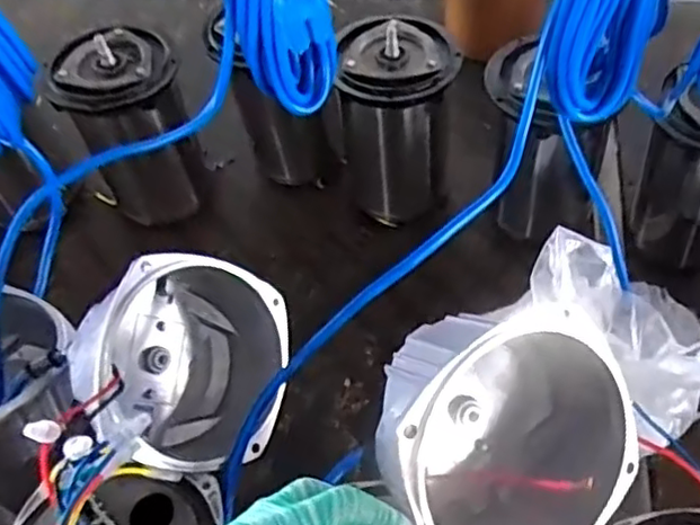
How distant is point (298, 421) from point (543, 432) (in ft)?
1.151

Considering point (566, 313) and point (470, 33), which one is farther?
point (470, 33)

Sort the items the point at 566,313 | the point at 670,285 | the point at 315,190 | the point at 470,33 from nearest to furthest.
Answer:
the point at 566,313
the point at 670,285
the point at 315,190
the point at 470,33

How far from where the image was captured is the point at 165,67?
0.781 meters

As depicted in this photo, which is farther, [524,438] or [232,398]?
[232,398]

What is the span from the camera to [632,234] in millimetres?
806

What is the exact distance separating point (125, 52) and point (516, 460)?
616 mm

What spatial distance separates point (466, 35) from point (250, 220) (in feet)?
1.388

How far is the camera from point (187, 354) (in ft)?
1.746

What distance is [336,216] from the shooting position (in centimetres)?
90.5

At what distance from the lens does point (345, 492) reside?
31.1 cm

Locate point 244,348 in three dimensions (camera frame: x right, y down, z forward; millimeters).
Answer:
(-77, 64, 528)

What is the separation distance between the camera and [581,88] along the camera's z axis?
0.504 m

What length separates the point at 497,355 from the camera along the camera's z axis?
1.363 ft

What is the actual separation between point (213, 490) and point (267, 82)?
290 millimetres

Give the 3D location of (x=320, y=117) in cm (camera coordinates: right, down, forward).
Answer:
(-3.5, -17.8, 88.7)

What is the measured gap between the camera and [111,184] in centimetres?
89.2

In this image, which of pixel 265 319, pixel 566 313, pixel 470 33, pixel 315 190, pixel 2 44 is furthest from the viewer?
pixel 470 33

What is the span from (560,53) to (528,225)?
0.357 metres

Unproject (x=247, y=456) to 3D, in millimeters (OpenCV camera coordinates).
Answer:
(-68, 130, 478)

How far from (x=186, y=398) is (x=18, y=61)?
0.293 metres

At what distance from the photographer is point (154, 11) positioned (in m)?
1.295

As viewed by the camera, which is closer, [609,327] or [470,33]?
[609,327]
